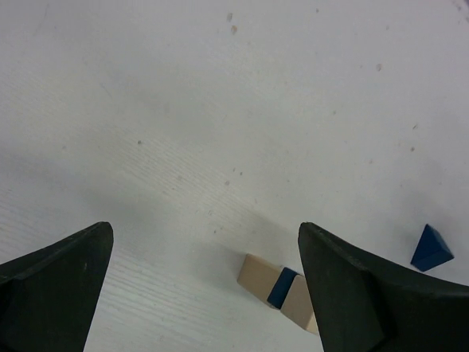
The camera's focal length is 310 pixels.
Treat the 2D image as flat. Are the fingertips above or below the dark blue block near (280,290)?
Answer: above
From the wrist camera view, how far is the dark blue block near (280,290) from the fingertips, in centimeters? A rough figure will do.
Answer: 12 cm
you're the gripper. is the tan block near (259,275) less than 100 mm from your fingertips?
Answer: no
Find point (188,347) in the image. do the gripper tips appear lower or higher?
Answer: higher
